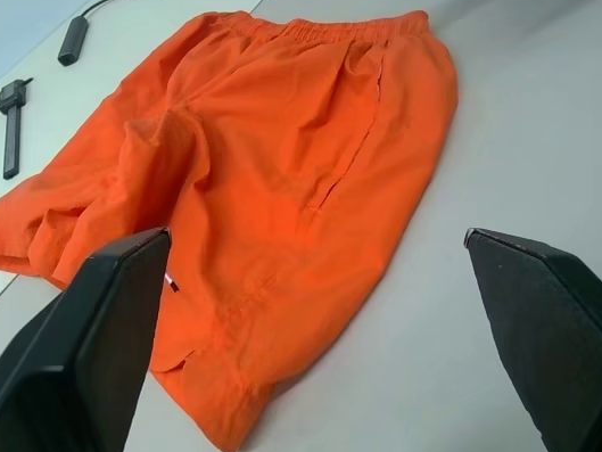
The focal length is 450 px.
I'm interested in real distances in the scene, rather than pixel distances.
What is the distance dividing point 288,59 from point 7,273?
296 mm

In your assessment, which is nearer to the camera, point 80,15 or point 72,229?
point 72,229

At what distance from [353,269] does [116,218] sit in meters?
0.153

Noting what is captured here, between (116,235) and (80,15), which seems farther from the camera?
(80,15)

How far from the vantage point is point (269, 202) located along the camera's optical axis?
31.1 centimetres

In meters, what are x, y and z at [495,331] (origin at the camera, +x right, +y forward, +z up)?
(0.040, 0.095, -0.022)

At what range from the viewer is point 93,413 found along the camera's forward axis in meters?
0.063

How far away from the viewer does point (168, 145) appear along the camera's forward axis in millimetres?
317

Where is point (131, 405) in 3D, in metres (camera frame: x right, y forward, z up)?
(-0.029, 0.076, -0.031)

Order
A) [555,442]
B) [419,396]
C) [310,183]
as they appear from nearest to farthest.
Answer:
[555,442] < [419,396] < [310,183]

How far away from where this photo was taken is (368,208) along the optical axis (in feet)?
0.919

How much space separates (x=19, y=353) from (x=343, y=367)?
0.644 feet

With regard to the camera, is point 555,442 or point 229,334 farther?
point 229,334

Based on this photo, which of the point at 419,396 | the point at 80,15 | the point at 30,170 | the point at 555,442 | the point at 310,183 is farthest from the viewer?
the point at 80,15

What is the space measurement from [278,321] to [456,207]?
0.127 meters

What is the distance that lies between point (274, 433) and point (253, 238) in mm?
121

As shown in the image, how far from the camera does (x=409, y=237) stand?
0.895 feet

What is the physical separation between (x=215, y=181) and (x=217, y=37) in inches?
7.10

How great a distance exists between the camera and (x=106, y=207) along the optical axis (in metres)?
0.284

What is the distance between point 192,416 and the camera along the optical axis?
0.220 m

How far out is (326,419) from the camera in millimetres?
224

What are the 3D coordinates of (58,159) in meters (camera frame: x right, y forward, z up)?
(-0.219, 0.392, 0.060)

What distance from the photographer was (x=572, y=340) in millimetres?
70
